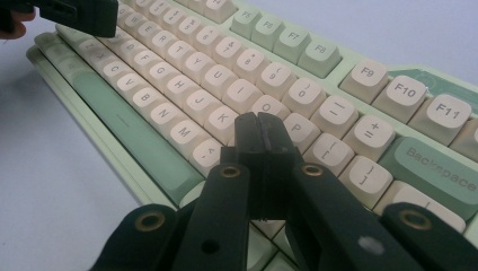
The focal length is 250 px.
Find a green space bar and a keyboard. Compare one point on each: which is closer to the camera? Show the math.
Green space bar: pixel (166, 166), depth ≈ 12.1 cm
Keyboard: pixel (204, 61), depth ≈ 15.0 cm
Compare the depths: 12.1 < 15.0
Closer: green space bar
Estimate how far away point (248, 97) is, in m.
0.132
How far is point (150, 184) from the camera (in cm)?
12.2
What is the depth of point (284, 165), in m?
0.077
